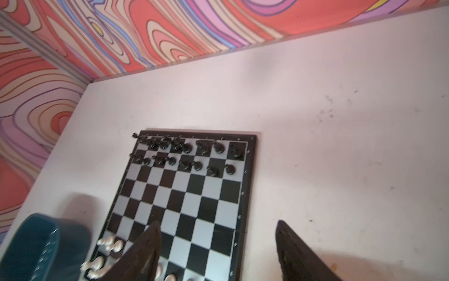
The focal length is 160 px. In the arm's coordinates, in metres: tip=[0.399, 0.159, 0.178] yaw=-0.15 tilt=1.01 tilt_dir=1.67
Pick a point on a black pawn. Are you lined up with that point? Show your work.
Black pawn: pixel (229, 168)
Spot straight below the gripper: (255, 230)
Offset right in the picture ~ -0.026 m
Offset up in the picture ~ 0.081 m
Picture right, in the arm's axes = (cos(yaw), sin(yaw)) = (cos(-0.15), sin(-0.15)) = (0.989, -0.149)
Picture up, in the arm's axes = (-sin(yaw), cos(yaw)) = (0.149, 0.989)
Move = offset right * picture right + offset up * picture up = -0.026 * (0.989, -0.149) + 0.081 * (0.149, 0.989) = (-0.014, 0.084) m
New position = tip + move = (0.399, 0.159) + (-0.014, 0.084) = (0.385, 0.243) m
Length of the move = sqrt((-0.014)**2 + 0.084**2) = 0.085 m
Lined up (within 0.02 m)? 0.085 >= 0.02, so no
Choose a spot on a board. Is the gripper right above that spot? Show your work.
Board: pixel (197, 204)
Spot straight below the gripper: (255, 230)
Offset right in the picture ~ -0.089 m
Offset up in the picture ~ 0.035 m
Picture right, in the arm's axes = (cos(yaw), sin(yaw)) = (cos(-0.15), sin(-0.15)) = (0.989, -0.149)
Picture up, in the arm's axes = (-sin(yaw), cos(yaw)) = (0.149, 0.989)
Move = offset right * picture right + offset up * picture up = -0.089 * (0.989, -0.149) + 0.035 * (0.149, 0.989) = (-0.083, 0.048) m
New position = tip + move = (0.399, 0.159) + (-0.083, 0.048) = (0.316, 0.207) m
Length of the move = sqrt((-0.083)**2 + 0.048**2) = 0.096 m
Lined up (within 0.02 m)? 0.096 >= 0.02, so no
